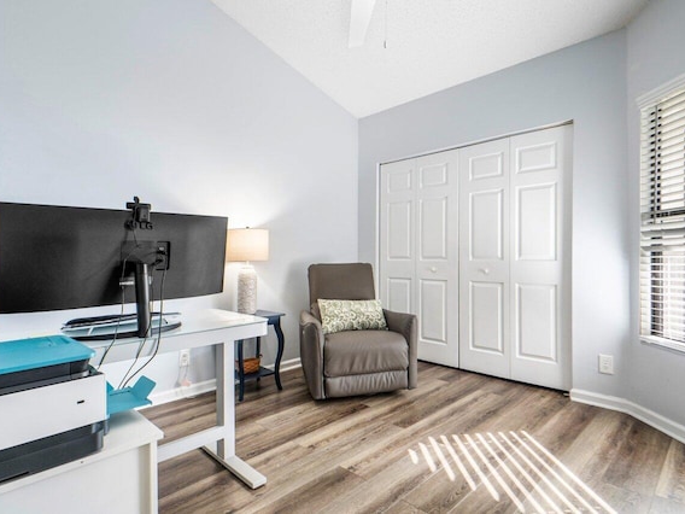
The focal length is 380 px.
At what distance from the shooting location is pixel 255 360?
294cm

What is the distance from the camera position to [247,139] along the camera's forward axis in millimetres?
3128

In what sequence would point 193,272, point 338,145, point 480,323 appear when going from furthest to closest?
1. point 338,145
2. point 480,323
3. point 193,272

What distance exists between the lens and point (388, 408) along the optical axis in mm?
2608

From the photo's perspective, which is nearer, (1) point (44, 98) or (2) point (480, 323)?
(1) point (44, 98)

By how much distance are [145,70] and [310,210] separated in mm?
1718

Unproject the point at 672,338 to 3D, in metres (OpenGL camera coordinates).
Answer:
(1.97, -0.49, -2.34)

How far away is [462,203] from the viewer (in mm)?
3431

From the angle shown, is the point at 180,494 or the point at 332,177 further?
the point at 332,177

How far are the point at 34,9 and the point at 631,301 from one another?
4032mm

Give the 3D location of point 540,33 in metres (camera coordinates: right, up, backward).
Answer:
(1.40, 1.59, -2.74)

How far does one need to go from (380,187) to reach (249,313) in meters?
2.01

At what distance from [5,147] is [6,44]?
57cm

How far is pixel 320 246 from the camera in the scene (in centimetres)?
375

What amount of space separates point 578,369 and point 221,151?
310 cm

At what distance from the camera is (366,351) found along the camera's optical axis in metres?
2.69

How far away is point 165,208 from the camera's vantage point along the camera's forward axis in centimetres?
262

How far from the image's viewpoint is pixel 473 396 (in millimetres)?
2850

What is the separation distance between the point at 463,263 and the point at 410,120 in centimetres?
150

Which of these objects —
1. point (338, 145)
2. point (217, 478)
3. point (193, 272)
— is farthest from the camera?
point (338, 145)

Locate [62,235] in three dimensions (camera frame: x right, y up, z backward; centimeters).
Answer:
(-87, 7, -116)

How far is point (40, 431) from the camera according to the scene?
0.96 meters

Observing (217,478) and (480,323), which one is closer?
(217,478)
